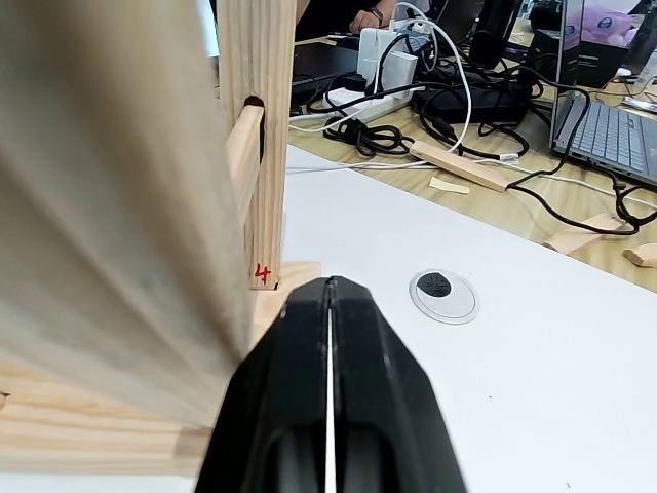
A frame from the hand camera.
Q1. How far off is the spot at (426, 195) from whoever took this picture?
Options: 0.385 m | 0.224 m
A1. 0.385 m

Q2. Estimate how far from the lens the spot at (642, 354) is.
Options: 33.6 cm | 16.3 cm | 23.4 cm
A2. 23.4 cm

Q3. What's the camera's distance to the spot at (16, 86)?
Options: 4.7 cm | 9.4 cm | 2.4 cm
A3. 4.7 cm

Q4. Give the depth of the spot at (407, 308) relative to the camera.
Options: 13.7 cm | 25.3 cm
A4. 25.3 cm

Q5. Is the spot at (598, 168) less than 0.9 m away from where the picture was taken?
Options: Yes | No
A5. Yes

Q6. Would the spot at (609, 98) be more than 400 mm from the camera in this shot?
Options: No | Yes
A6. Yes

